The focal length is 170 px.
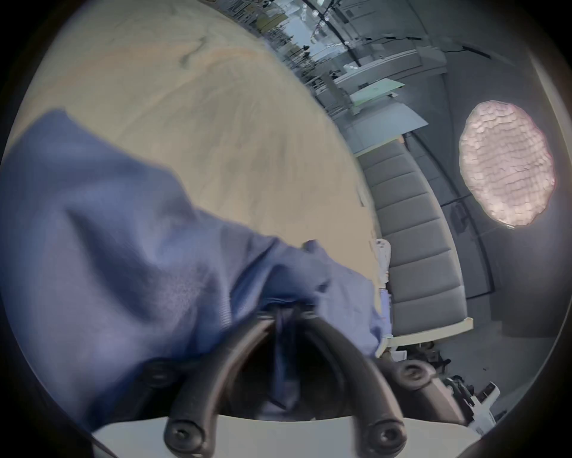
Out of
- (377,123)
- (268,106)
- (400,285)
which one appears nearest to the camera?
(268,106)

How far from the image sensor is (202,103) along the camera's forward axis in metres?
0.144

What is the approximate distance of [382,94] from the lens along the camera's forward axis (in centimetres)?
248.8

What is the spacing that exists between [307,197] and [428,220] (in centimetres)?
71.2

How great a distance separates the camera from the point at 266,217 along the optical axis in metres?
0.185

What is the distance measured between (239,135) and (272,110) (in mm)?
157

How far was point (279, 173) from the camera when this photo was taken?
0.237 m

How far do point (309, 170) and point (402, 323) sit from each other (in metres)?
0.705

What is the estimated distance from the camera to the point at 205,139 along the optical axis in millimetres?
141

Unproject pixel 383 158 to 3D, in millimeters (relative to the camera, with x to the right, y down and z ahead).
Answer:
(613, -452, 904)

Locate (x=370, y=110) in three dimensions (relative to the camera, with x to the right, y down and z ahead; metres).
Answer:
(1.806, -2.567, 2.786)

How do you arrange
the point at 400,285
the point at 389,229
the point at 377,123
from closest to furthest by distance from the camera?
1. the point at 400,285
2. the point at 389,229
3. the point at 377,123

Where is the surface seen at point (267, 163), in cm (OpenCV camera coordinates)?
(-2.5, -9.0, 22.1)

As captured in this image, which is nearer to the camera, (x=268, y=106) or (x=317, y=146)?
(x=268, y=106)

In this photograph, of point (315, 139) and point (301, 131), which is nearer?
point (301, 131)

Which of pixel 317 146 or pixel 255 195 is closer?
pixel 255 195

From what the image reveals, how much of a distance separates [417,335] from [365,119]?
370.5 centimetres

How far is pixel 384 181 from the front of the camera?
33.41 inches

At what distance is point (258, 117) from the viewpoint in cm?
23.5

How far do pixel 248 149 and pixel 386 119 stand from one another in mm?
3442

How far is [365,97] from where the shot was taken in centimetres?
268.8

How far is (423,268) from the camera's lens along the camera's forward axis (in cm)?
56.4

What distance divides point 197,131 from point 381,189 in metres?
0.954
